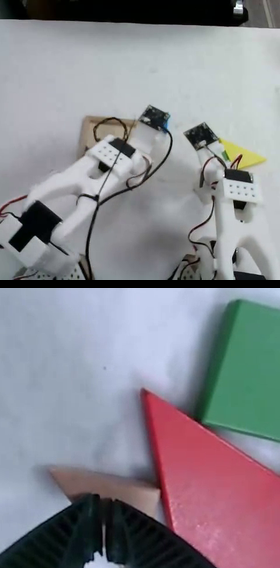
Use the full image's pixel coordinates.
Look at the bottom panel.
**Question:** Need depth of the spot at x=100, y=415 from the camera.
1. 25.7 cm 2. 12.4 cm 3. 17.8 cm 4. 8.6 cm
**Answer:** 2

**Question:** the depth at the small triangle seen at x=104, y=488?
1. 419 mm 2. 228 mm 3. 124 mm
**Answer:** 3

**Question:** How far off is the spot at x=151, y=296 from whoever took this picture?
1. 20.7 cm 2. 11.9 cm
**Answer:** 2

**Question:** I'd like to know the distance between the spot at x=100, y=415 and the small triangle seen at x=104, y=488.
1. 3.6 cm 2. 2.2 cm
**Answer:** 2

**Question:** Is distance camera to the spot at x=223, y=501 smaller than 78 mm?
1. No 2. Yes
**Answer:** 1

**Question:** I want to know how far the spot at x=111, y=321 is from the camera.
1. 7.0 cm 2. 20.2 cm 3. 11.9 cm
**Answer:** 3

